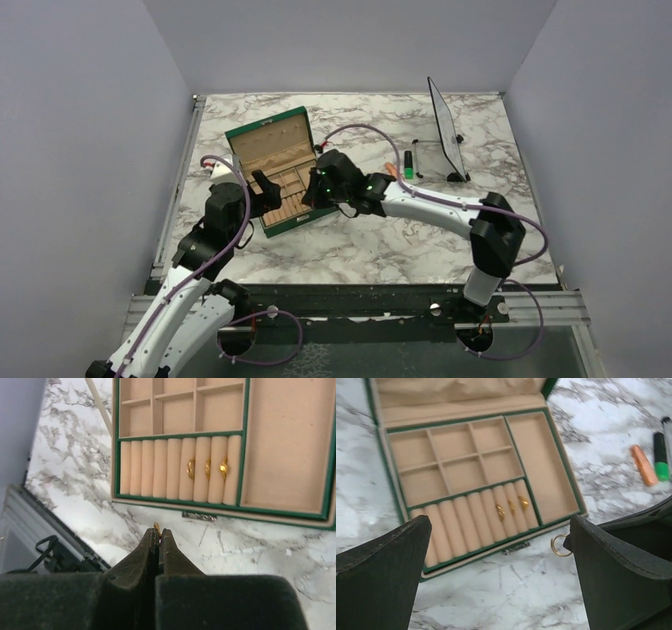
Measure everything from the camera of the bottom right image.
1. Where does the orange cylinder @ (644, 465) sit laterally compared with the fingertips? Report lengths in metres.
0.262 metres right
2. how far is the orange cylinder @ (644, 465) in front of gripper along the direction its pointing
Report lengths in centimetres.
27.0 centimetres
